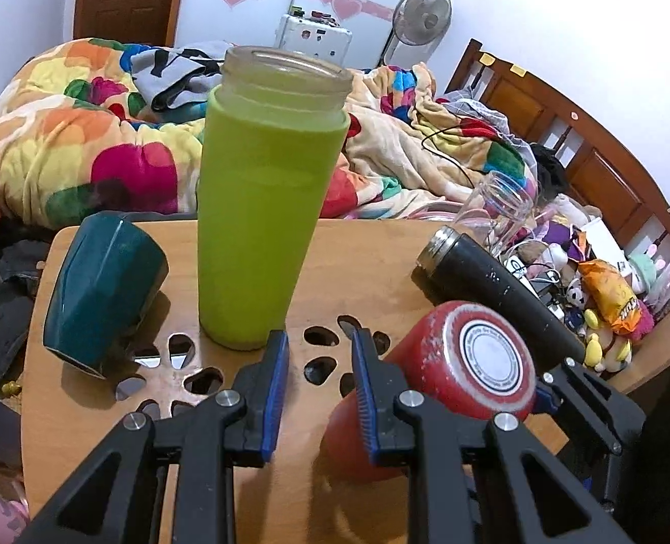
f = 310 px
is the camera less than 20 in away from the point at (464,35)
No.

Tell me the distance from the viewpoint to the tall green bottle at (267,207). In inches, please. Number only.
4.9

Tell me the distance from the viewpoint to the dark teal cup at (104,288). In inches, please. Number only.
5.5

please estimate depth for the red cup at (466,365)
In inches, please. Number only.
3.8

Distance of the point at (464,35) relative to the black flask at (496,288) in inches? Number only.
73.3

